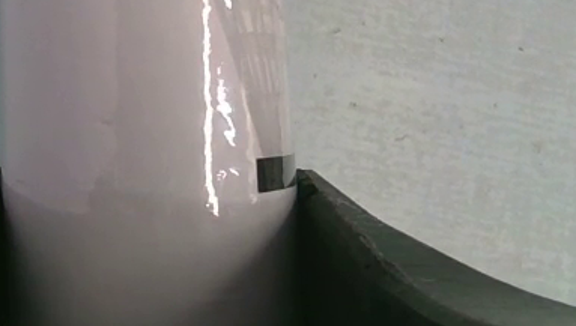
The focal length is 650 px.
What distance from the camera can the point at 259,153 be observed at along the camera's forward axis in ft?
0.38

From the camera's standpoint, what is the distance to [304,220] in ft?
0.43

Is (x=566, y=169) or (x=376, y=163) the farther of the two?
(x=566, y=169)

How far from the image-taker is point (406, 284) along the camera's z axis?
8.8 centimetres

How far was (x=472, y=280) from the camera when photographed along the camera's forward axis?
0.09 meters

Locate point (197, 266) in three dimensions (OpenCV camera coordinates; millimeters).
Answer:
(-15, 17, 109)

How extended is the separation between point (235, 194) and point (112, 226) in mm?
22

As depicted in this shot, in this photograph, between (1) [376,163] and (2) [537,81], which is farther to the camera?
(2) [537,81]

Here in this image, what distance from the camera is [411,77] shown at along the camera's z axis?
241mm

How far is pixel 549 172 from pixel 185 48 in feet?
0.64

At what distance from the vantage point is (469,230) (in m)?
0.25

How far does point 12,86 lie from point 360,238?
66 mm

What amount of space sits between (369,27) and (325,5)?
0.059ft

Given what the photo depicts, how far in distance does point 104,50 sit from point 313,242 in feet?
0.17

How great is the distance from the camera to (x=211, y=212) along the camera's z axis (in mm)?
110

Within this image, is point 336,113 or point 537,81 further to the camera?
point 537,81

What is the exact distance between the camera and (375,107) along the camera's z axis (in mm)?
236

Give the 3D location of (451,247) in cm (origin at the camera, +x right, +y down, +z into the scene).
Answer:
(5.7, 2.9, 24.9)

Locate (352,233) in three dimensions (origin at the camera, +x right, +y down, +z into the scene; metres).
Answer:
(0.010, 0.011, 0.108)

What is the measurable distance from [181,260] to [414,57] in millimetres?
156

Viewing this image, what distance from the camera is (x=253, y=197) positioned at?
0.12 m
